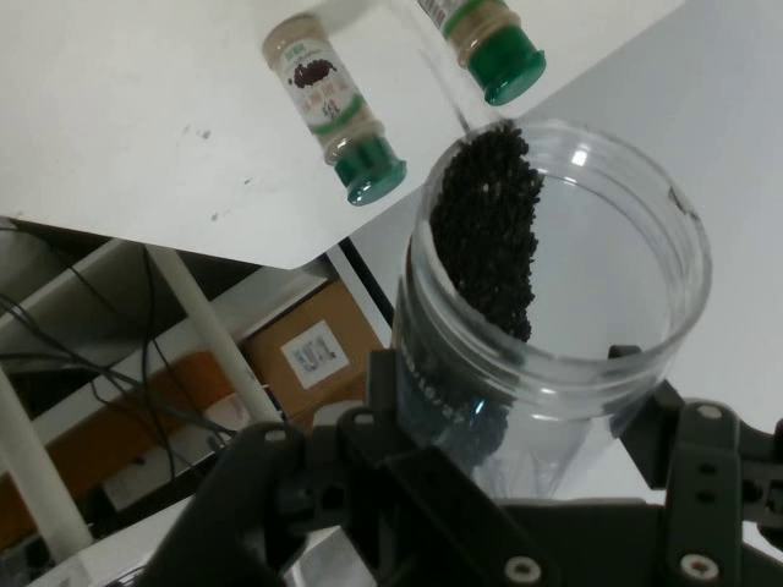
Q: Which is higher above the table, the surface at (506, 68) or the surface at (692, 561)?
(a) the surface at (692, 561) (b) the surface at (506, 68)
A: (a) the surface at (692, 561)
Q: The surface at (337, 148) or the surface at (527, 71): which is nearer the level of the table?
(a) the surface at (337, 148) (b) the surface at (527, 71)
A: (a) the surface at (337, 148)
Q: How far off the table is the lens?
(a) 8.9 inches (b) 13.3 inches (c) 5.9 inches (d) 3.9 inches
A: (a) 8.9 inches
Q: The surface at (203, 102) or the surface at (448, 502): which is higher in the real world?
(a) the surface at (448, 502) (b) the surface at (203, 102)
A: (a) the surface at (448, 502)
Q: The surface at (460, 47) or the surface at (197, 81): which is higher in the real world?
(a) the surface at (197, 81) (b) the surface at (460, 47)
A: (b) the surface at (460, 47)
